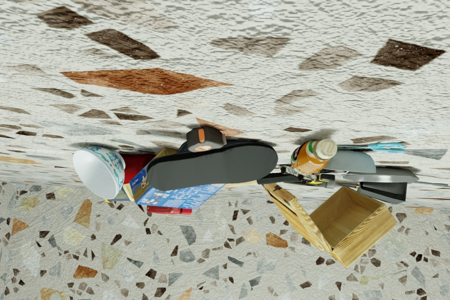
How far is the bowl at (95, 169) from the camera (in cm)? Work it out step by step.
Edge pixels: (101, 146), (101, 197)
Actual span across the line of sight ≈ 12.7 cm
Span in the image = 197 - 146 = 51 px
Focal length ≈ 440 px
Distance = focal length · actual span / span in the image = 440 · 12.7 / 51 = 109.6 cm
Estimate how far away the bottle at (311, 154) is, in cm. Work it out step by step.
Edge pixels: (294, 169), (334, 141)
Actual span across the line of sight ≈ 8.9 cm
Span in the image = √((334 - 294)² + (169 - 141)²) = 49 px
Distance = focal length · actual span / span in the image = 440 · 8.9 / 49 = 79.9 cm
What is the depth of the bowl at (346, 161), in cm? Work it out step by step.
Edge pixels: (324, 167), (375, 172)
Actual span across the line of sight ≈ 10.4 cm
Span in the image = √((375 - 324)² + (172 - 167)²) = 51 px
Distance = focal length · actual span / span in the image = 440 · 10.4 / 51 = 89.7 cm
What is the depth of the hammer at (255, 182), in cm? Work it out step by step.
Edge pixels: (224, 185), (296, 176)
Actual span across the line of sight ≈ 21.7 cm
Span in the image = √((296 - 224)² + (185 - 176)²) = 73 px
Distance = focal length · actual span / span in the image = 440 · 21.7 / 73 = 130.8 cm
